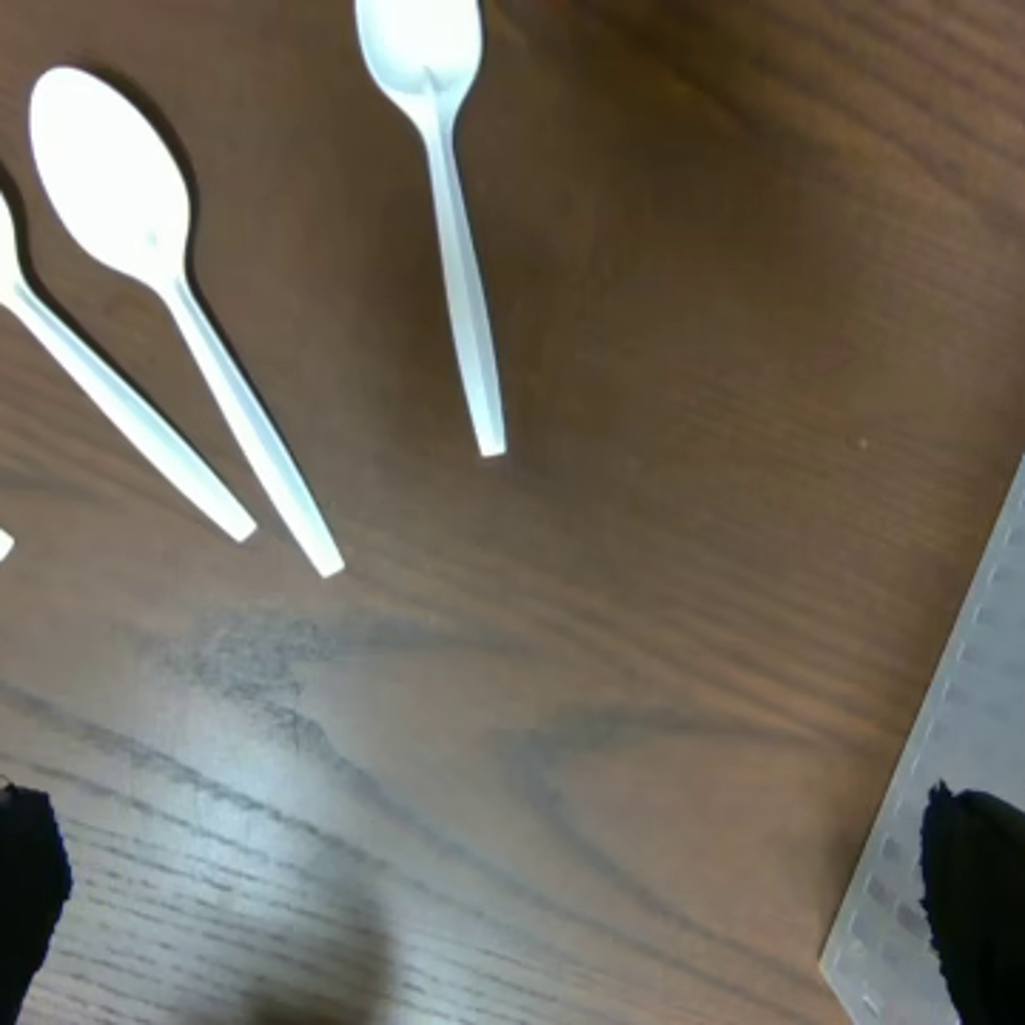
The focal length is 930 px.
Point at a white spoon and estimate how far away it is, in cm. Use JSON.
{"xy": [112, 175], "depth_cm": 27.6}
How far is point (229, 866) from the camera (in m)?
0.293
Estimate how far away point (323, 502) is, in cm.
29.2
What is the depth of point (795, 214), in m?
0.302
